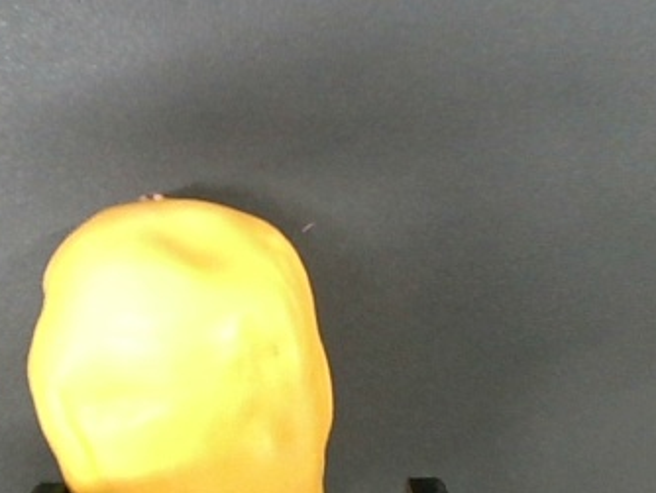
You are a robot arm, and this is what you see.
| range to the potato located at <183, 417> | 13.1 cm |
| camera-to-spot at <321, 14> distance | 16.9 cm |
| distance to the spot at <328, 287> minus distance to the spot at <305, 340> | 4.0 cm |
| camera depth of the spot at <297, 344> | 13.9 cm |
